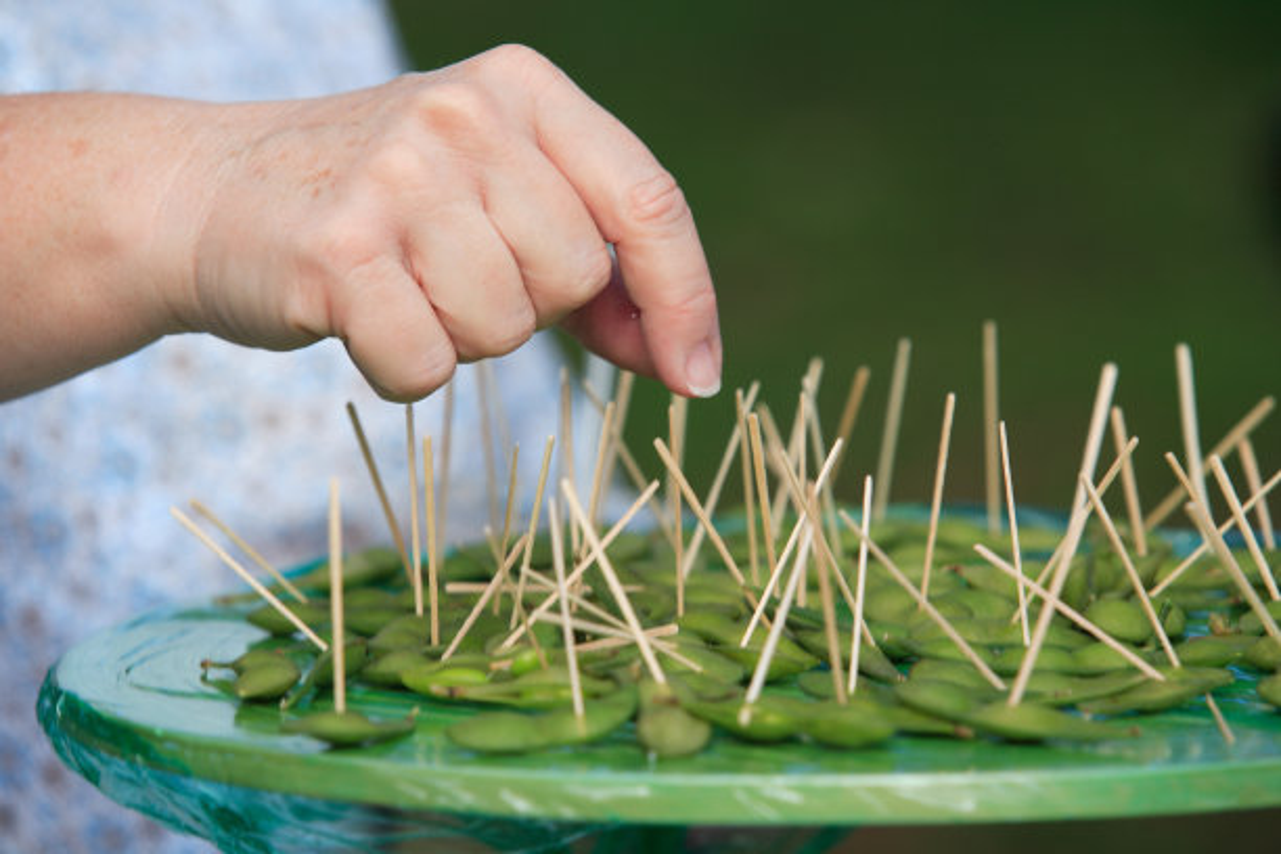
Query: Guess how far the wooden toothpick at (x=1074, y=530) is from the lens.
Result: 405 millimetres.
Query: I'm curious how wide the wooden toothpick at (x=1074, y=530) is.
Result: 2 millimetres.
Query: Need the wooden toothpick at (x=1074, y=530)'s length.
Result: 63 millimetres.
